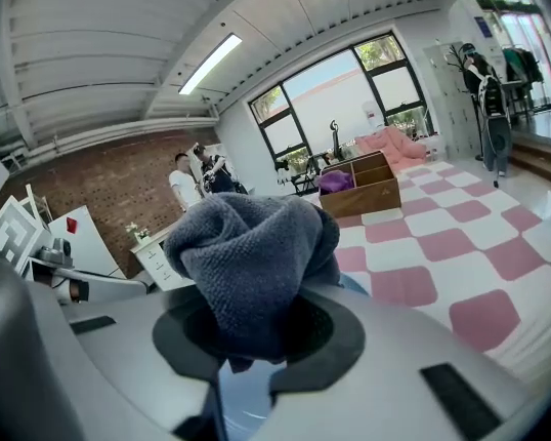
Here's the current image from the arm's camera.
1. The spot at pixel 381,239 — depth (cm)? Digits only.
26.2
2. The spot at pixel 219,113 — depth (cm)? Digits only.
311.7
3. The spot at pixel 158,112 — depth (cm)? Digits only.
202.1
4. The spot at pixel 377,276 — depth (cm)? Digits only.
20.4
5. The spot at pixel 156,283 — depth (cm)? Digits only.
175.5
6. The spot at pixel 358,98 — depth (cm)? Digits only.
222.4
